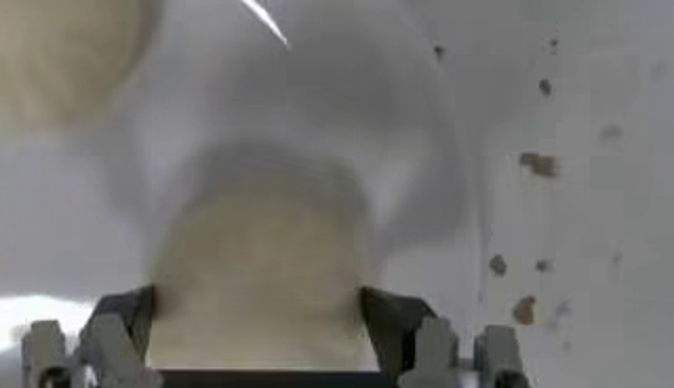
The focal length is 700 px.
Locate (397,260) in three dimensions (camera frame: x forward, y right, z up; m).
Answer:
(0.263, 0.021, -0.024)

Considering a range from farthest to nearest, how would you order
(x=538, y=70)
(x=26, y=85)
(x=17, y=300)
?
(x=538, y=70) → (x=17, y=300) → (x=26, y=85)

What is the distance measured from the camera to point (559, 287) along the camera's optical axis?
0.289m

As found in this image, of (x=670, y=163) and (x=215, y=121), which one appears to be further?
(x=670, y=163)

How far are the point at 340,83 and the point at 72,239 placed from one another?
11.1cm

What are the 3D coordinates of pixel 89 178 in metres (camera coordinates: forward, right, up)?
(0.241, -0.089, 0.005)

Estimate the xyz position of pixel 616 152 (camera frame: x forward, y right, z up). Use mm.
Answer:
(293, 107, 17)

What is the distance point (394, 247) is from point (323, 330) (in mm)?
45

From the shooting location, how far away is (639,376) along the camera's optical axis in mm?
308

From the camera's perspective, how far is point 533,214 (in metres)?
0.284

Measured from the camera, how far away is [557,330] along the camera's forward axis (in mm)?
290

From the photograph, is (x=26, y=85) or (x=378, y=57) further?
(x=378, y=57)

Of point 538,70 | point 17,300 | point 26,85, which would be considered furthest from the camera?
point 538,70

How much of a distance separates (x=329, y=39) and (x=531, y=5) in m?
0.086

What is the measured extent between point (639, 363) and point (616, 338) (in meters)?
0.017

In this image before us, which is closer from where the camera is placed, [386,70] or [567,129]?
[386,70]

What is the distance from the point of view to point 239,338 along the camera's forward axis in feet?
0.751

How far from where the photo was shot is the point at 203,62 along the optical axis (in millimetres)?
245

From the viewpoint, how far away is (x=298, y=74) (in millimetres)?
250

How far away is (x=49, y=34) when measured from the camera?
21.3 centimetres

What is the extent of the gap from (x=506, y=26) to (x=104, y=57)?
153 mm

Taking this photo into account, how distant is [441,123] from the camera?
25.5cm

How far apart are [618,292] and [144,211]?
18.8cm
